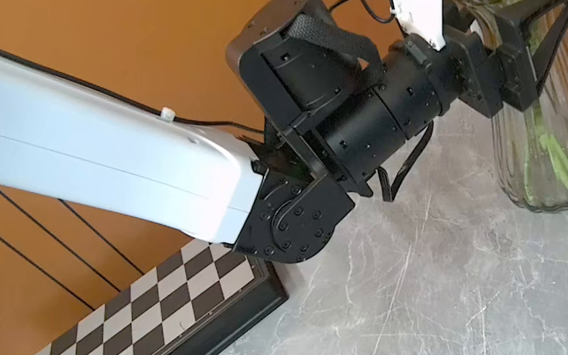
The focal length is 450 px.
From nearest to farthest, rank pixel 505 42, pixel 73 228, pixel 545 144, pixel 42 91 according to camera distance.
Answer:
pixel 42 91 → pixel 505 42 → pixel 545 144 → pixel 73 228

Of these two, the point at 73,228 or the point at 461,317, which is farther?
the point at 73,228

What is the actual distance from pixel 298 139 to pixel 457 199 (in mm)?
248

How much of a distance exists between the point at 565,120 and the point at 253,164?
0.26 m

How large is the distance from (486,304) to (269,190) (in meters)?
0.21

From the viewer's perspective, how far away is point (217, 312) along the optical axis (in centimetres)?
49.5

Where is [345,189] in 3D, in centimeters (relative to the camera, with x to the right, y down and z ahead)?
(4.5, 0.8, 32.3)

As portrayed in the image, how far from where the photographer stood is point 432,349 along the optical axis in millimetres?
361

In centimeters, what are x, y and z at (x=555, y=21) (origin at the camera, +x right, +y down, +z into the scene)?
(19.2, -10.5, 29.2)

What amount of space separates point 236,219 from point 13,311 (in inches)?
19.00

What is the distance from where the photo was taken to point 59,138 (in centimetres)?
26.3

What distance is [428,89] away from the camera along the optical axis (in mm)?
305

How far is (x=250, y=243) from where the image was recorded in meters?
0.31

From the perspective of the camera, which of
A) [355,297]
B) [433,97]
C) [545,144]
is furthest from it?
[355,297]

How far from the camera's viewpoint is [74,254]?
654mm

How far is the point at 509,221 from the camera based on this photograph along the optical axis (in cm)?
40.7

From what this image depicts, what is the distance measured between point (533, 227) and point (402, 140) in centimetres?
18.1

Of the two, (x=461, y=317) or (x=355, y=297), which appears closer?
(x=461, y=317)

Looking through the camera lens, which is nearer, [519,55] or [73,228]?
[519,55]

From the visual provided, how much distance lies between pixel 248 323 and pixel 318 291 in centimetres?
8.0

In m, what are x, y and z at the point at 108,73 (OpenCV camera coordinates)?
(-0.187, -0.109, 0.588)

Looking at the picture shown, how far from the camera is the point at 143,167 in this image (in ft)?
0.91

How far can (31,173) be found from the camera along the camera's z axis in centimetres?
26.5
